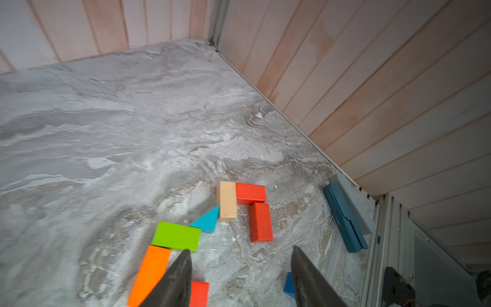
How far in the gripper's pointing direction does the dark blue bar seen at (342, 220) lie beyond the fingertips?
That'd be 21.3 cm.
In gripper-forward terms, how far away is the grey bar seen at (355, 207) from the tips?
Roughly 24.2 cm ahead of the tips.
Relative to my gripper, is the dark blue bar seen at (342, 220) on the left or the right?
My answer: right.
